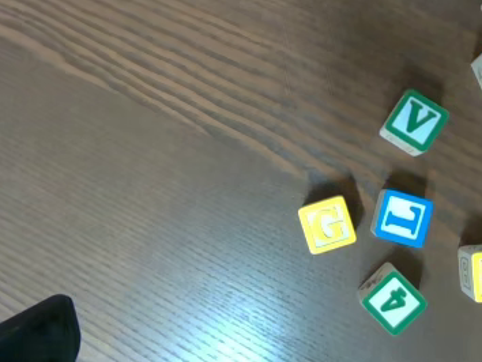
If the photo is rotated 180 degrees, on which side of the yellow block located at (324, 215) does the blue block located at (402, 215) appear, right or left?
left
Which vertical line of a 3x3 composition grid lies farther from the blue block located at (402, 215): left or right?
left
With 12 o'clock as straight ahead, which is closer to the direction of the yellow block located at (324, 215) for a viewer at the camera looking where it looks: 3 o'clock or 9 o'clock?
3 o'clock
